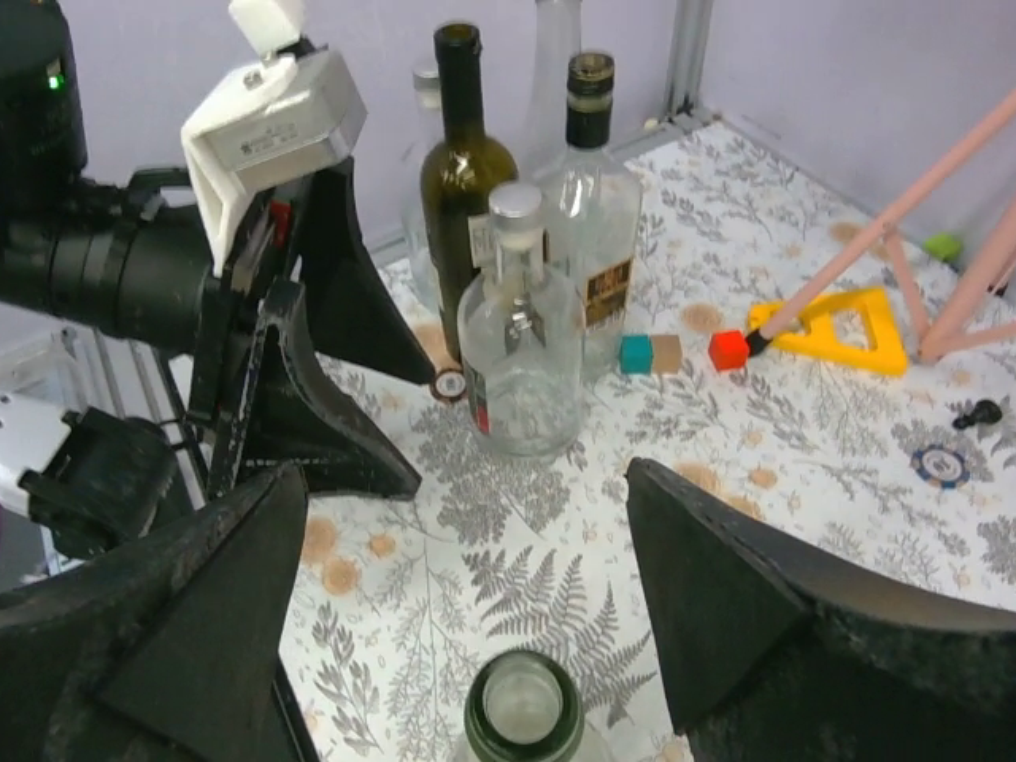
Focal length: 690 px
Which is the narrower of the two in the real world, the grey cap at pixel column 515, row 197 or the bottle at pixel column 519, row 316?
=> grey cap
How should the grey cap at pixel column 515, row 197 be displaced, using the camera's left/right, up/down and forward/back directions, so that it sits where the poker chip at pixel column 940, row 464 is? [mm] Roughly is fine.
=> 340 to the right / 174 down / 118 forward
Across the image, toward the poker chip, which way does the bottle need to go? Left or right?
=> right
